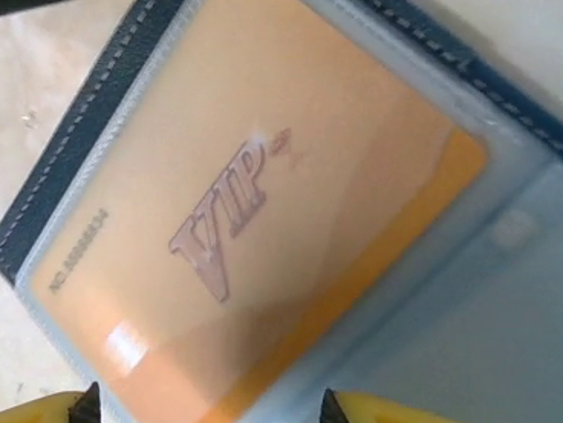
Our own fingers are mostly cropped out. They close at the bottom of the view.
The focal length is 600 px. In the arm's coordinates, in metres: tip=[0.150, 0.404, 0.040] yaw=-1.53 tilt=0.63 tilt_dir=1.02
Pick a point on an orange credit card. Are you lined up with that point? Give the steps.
Orange credit card: at (251, 233)
Where the gripper would land if it went straight down: (278, 364)
Error right in the picture ≈ -0.005 m
Error up in the picture ≈ 0.025 m
Picture right, in the arm's axes = (cos(yaw), sin(yaw)) = (cos(-1.53), sin(-1.53)) = (0.041, -0.999)
Picture up, in the arm's axes = (-sin(yaw), cos(yaw)) = (0.999, 0.041)
Move = error right · picture right + error up · picture up = -0.005 · (0.041, -0.999) + 0.025 · (0.999, 0.041) = (0.025, 0.006) m
Goal = tip + move = (0.150, 0.404) + (0.025, 0.006) = (0.175, 0.410) m
Length of the move = √(0.025² + 0.006²) = 0.026 m
Lined up (within 0.02 m)? 0.026 ≥ 0.02, so no
